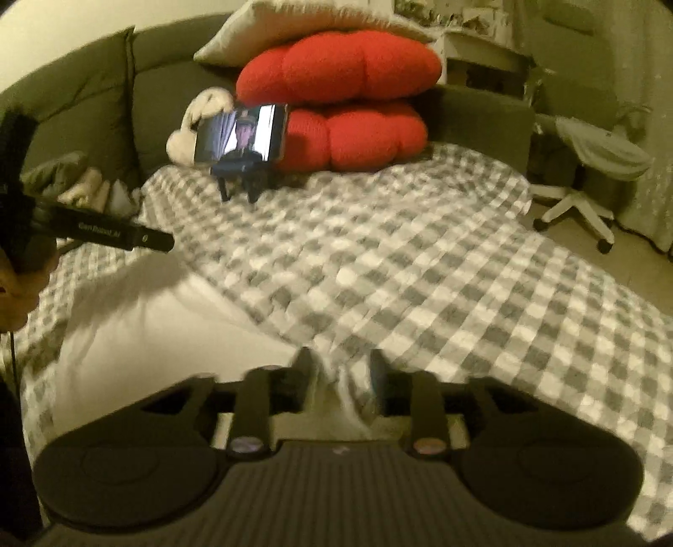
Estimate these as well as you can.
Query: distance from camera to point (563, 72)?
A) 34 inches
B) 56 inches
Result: A) 34 inches
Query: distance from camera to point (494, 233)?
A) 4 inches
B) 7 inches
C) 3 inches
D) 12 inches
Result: D) 12 inches
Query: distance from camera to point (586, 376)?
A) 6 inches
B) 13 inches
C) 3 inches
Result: A) 6 inches
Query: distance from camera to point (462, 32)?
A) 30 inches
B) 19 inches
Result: A) 30 inches
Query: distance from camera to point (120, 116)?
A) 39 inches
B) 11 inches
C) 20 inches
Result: C) 20 inches
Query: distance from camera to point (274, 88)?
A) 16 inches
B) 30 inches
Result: A) 16 inches
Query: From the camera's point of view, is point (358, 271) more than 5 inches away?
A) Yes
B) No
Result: A) Yes
